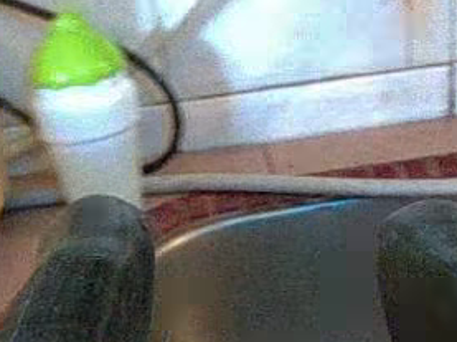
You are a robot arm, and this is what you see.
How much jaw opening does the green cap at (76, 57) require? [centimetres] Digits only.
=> 4.0
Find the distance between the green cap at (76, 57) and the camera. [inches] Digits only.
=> 12.6
